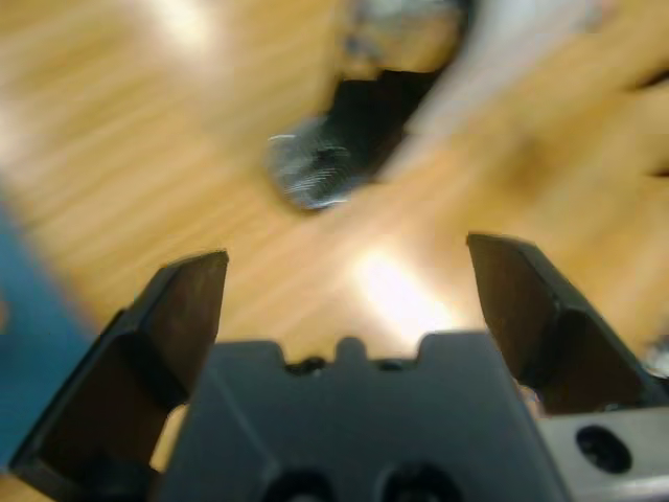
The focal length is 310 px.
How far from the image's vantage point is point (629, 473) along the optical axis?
0.137 feet

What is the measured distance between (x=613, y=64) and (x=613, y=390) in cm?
63.0

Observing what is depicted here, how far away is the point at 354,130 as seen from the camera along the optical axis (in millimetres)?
292

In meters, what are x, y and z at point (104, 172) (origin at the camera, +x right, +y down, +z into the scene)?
(-0.215, -0.090, 0.279)

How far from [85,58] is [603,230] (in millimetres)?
621

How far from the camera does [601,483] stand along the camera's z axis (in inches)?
1.61

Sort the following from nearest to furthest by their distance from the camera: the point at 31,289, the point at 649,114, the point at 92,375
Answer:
the point at 92,375, the point at 31,289, the point at 649,114

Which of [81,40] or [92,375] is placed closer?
[92,375]

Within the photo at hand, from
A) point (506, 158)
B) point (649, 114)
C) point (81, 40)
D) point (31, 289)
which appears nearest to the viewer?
point (31, 289)

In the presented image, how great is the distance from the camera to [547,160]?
0.397 m

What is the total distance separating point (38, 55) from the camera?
0.280 metres

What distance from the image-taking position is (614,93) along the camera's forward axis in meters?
0.446

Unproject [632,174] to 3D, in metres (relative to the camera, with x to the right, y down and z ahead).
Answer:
(0.413, -0.138, 0.431)

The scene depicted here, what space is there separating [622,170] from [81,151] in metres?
0.648

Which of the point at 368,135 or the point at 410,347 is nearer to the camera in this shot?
the point at 368,135

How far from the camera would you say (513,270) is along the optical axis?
0.301 feet

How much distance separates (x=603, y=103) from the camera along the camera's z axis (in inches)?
17.22

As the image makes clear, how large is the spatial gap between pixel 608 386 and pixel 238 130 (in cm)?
33.9

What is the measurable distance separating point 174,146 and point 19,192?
13.5cm

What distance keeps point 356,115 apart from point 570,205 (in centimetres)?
30.9

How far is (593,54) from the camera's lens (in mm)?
447

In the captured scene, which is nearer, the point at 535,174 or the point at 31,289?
the point at 31,289

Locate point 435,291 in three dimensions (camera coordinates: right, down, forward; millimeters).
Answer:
(102, 22, 338)
